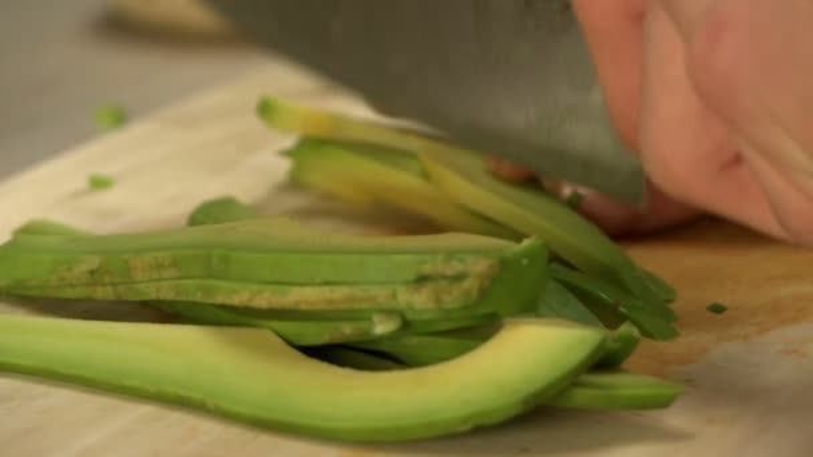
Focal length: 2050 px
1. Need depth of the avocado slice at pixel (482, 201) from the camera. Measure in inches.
It's about 15.3 in away.
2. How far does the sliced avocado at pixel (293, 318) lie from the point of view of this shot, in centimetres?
Looks like 33.7 cm.
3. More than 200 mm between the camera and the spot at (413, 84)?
Yes
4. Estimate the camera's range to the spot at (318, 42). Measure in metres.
Estimated at 0.429 m.
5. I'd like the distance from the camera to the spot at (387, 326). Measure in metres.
Approximately 0.326 m.
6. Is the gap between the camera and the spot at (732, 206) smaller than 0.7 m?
Yes
